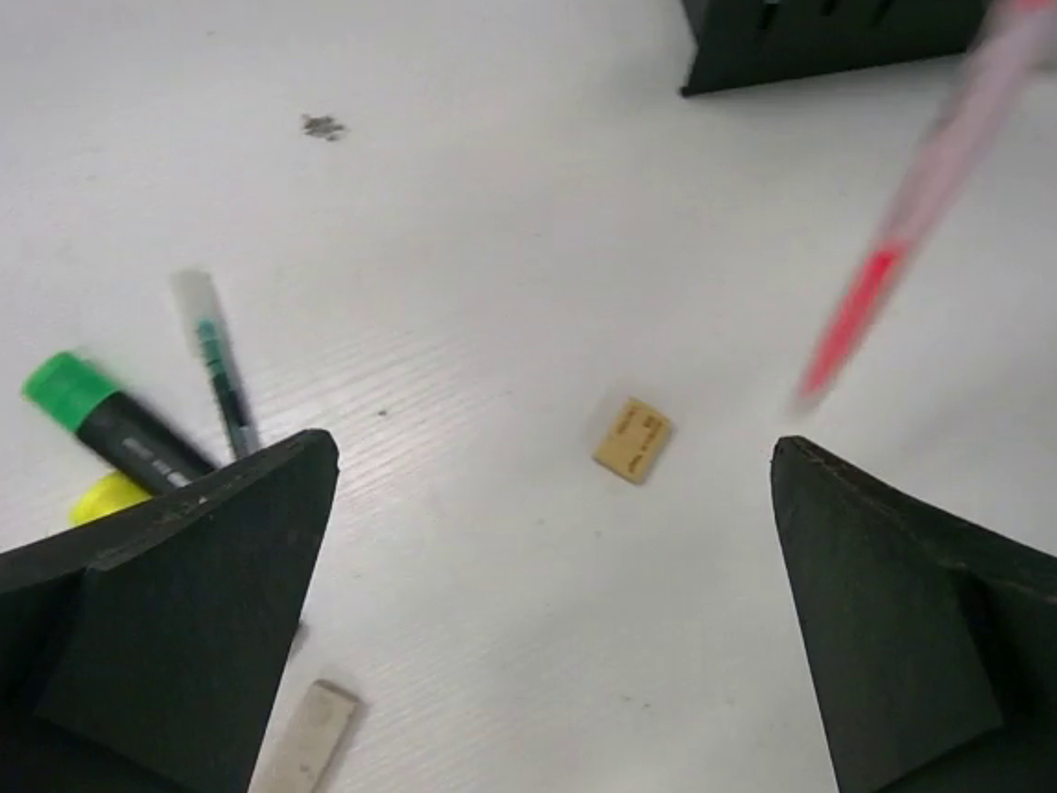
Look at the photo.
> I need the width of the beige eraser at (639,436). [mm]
24 mm.
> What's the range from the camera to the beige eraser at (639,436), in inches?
12.5 in.
